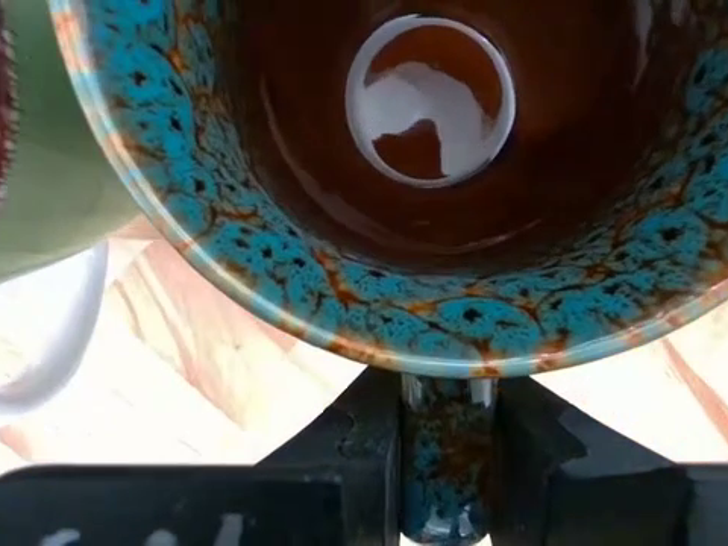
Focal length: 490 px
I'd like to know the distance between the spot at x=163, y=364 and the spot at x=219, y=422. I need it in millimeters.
Straight line: 39 mm.
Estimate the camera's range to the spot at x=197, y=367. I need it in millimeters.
Maybe 242 mm.
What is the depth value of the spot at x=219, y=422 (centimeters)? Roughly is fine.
About 25 cm from the camera.
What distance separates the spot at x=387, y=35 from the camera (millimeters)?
Close to 153 mm.
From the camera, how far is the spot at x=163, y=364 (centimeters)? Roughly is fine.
Depth: 24 cm.
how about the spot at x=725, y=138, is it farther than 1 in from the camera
yes
